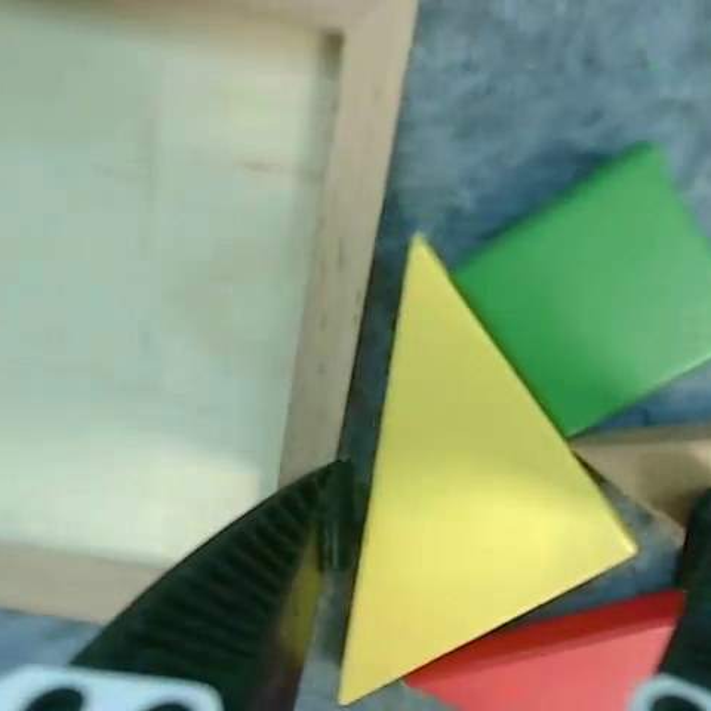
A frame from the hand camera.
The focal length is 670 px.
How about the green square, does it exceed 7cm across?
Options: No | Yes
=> No
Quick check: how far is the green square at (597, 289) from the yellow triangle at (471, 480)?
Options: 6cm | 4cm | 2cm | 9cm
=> 4cm
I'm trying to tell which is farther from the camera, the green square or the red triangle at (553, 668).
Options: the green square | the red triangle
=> the red triangle
